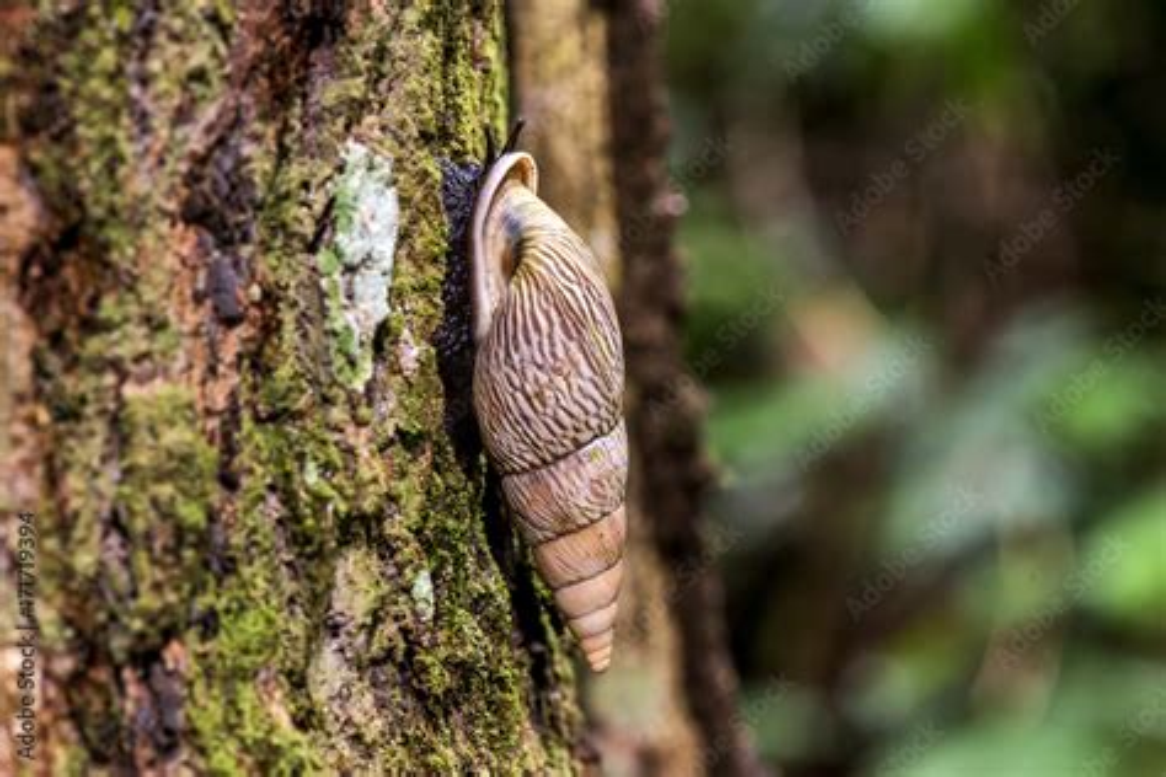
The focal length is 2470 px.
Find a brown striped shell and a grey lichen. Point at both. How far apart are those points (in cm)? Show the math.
Brown striped shell: at (549, 394), depth ≈ 32.8 cm
Grey lichen: at (360, 259), depth ≈ 32.3 cm
Difference across the image ≈ 3.0 cm
Depth difference = 32.8 - 32.3 = 0.5 cm
Total distance = √(difference across the image² + depth difference²) = √(3.0² + 0.5²) = 3.0 cm
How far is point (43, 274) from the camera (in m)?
0.290
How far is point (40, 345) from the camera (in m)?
0.291
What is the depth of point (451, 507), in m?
0.338
